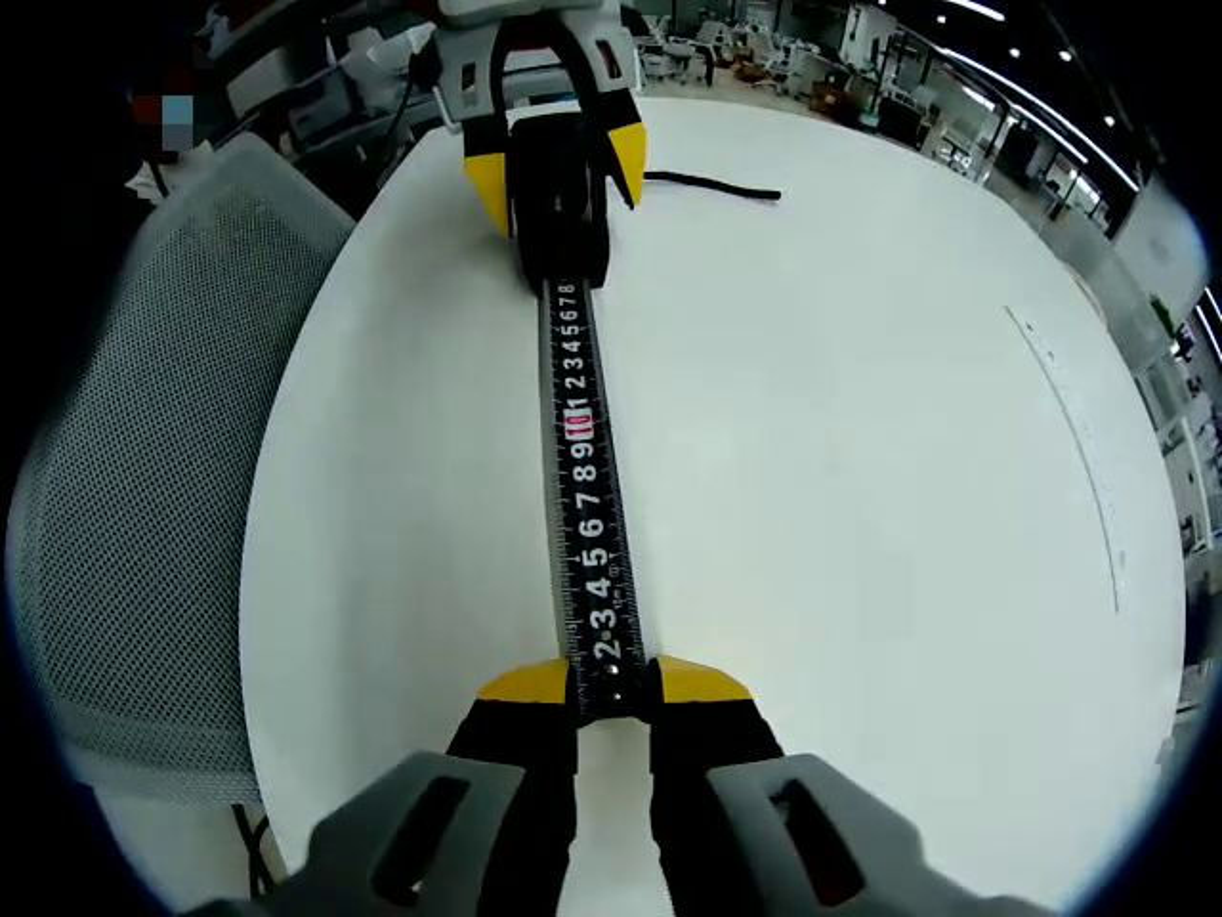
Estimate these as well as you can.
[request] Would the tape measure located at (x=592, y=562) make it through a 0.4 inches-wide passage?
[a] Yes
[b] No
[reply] b
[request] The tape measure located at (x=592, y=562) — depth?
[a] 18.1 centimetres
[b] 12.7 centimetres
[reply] b
